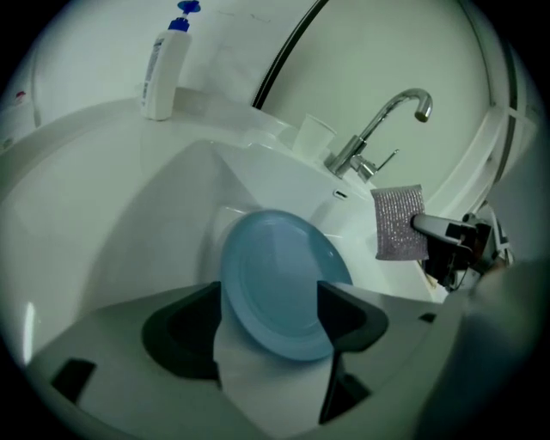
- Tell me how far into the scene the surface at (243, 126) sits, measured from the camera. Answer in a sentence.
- It's roughly 22.5 cm from the lens.
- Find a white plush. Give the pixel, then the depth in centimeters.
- I don't see the white plush anywhere in the frame.
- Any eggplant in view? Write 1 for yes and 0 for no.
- 0
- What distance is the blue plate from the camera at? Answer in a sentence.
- I'd say 19.4 cm.
